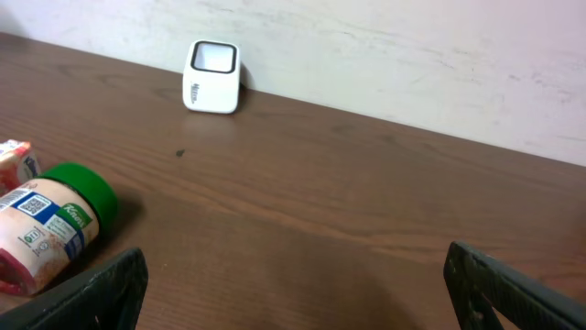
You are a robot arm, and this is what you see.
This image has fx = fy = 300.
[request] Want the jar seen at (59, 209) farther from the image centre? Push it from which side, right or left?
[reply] Right
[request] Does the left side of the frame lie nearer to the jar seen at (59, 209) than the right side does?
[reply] Yes
